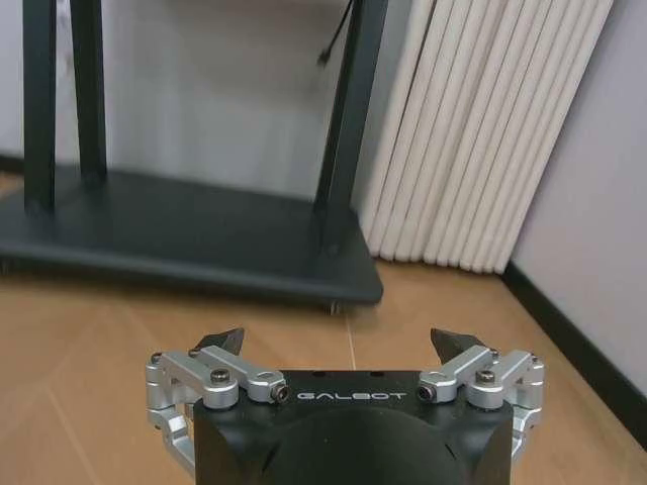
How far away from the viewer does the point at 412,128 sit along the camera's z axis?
841mm

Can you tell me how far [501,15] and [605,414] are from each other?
742mm

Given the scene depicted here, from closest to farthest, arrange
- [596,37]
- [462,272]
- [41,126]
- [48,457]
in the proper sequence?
[48,457], [41,126], [596,37], [462,272]

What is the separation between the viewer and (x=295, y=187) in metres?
1.041

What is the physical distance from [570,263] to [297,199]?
24.71 inches

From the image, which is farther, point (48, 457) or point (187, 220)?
point (187, 220)

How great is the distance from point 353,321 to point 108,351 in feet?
1.321

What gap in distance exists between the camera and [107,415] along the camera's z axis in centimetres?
46.4

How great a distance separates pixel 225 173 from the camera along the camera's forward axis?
102.0 cm

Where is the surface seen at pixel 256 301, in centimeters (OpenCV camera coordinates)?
(-11.4, 10.4, 72.7)

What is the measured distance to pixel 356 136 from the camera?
708mm

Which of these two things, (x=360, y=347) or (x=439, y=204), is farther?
(x=439, y=204)

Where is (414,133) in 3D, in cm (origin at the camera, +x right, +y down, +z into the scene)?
(20.6, -23.8, 84.5)

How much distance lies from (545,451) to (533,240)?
525mm

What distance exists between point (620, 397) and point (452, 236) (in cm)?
44.4

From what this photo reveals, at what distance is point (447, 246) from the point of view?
96.0 cm

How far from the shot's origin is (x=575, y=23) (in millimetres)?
763

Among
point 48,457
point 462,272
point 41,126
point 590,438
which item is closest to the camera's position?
point 48,457

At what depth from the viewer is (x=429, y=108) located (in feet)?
2.696

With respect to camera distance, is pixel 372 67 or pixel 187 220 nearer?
pixel 372 67

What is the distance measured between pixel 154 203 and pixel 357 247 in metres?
0.432

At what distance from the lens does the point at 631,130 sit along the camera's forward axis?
0.708 m

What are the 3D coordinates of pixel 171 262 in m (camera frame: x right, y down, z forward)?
(-0.235, 0.027, 0.632)
